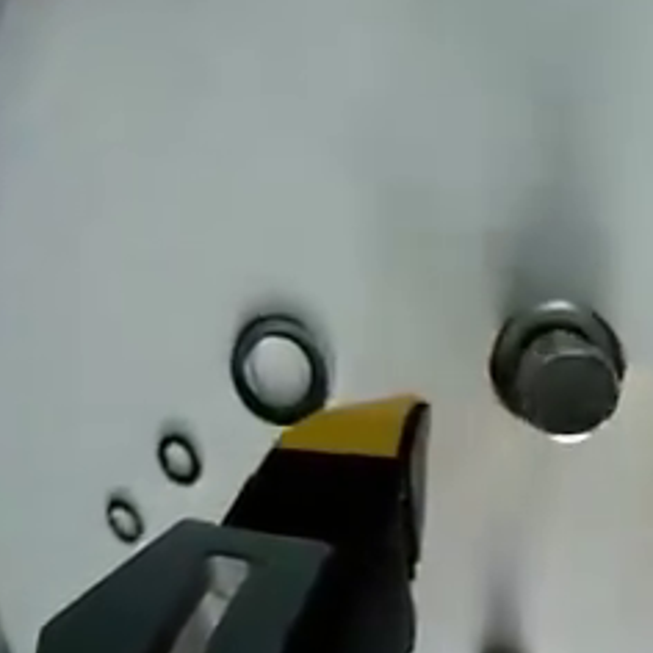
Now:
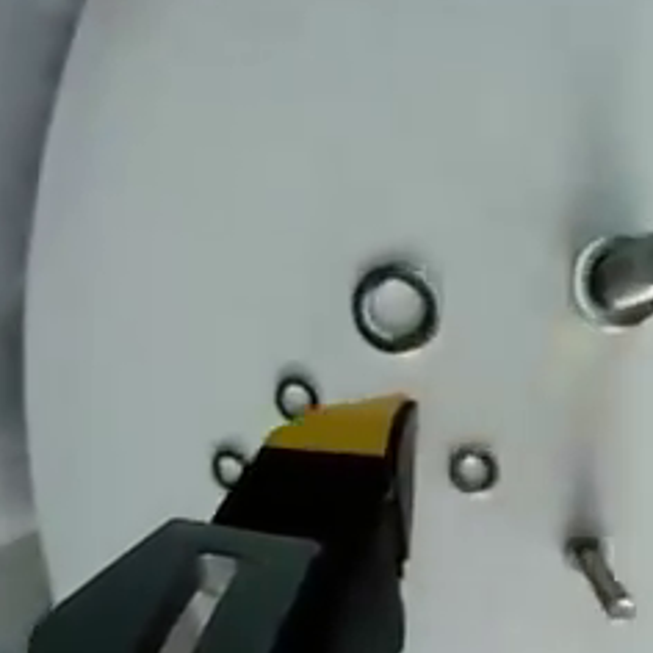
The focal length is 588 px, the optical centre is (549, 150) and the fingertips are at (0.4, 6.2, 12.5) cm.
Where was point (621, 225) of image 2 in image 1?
[597, 236]
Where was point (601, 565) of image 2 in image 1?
out of view
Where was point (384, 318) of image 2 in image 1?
[265, 381]
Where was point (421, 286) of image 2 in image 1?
[306, 343]
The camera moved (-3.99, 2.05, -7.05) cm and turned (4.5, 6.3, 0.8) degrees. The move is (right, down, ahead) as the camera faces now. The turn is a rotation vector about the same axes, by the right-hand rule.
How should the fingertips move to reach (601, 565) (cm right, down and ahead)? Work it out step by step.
Same point in image 1: out of view, so can't triangulate
Depth by eye ≈ 17.1 cm
Right of the camera ≈ 1.9 cm
Down from the camera ≈ 14.8 cm
Offset = (right, down, depth) − fingertips = (1.9, 14.8, 17.1) − (0.4, 6.2, 12.5) = (1.5, 8.6, 4.6) cm
Between the fingers? no
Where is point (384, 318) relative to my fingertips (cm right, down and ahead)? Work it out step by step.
Same point in image 1: (265, 381)
Lens distortion: too large to triangulate
Depth by eye ≈ 21.8 cm
Right of the camera ≈ -6.5 cm
Down from the camera ≈ 6.6 cm
Offset = (right, down, depth) − fingertips = (-6.5, 6.6, 21.8) − (0.4, 6.2, 12.5) = (-6.9, 0.4, 9.3) cm
Between the fingers? no
